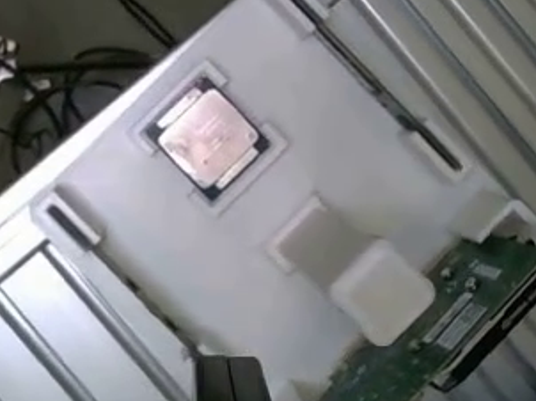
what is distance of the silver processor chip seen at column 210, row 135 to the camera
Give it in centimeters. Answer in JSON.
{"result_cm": 36.7}
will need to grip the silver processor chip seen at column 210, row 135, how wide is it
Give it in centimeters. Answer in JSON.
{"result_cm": 5.3}
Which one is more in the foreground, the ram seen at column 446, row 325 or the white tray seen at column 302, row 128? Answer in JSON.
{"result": "ram"}
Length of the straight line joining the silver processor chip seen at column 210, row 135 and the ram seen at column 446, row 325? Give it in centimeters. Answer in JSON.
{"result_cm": 14.6}
